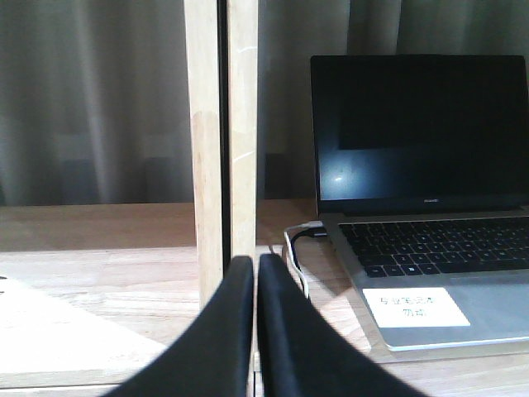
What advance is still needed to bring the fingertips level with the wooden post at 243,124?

About 0.155 m

